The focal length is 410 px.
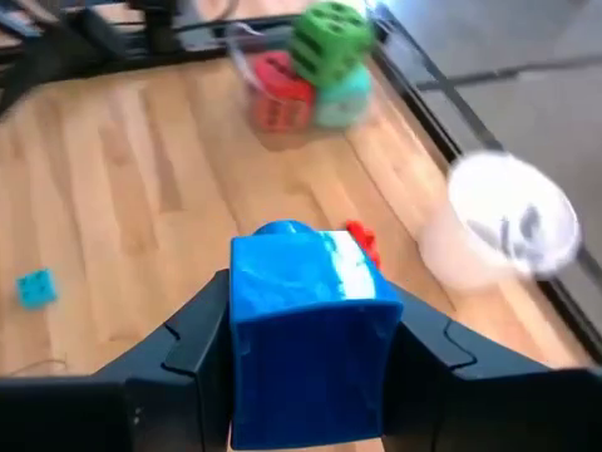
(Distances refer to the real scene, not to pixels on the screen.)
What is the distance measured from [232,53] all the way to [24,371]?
55.1 cm

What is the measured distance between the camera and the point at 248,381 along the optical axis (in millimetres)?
77

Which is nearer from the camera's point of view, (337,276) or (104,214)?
(337,276)

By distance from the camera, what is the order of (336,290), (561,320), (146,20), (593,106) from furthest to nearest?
(593,106) > (146,20) > (561,320) > (336,290)

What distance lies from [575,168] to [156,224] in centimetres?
216.7

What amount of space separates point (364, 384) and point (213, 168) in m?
0.514

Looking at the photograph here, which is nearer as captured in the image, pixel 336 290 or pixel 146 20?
pixel 336 290

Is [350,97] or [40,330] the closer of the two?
[40,330]

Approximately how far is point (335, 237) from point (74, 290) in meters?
0.437

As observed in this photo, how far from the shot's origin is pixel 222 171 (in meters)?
0.565

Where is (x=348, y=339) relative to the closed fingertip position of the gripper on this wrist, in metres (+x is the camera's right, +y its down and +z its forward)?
(0.008, 0.004, -0.030)

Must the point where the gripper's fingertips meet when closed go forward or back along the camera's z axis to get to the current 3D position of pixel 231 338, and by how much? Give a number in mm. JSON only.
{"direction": "back", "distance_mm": 31}

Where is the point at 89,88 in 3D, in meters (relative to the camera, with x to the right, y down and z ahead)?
(-0.327, -0.213, 0.602)

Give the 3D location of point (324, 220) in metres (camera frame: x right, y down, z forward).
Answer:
(0.029, -0.008, 0.553)

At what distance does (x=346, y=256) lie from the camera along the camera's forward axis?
0.088 meters

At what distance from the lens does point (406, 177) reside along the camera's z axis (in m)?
0.621

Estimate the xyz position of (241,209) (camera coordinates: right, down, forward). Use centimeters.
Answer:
(-8.0, -2.2, 53.8)

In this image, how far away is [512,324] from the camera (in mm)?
523

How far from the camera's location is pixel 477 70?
2343mm

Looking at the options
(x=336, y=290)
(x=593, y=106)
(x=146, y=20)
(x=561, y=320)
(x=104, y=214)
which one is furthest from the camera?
(x=593, y=106)

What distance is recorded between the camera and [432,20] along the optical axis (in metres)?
2.544

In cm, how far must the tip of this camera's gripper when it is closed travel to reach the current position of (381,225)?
47.0

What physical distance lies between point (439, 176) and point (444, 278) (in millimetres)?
181

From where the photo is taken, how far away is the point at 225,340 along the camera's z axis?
7.6 cm

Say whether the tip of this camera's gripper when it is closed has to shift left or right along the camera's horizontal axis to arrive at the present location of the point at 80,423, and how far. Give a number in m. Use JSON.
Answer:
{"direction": "left", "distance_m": 0.019}

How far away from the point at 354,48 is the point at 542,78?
2.359m

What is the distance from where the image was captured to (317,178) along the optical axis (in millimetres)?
589
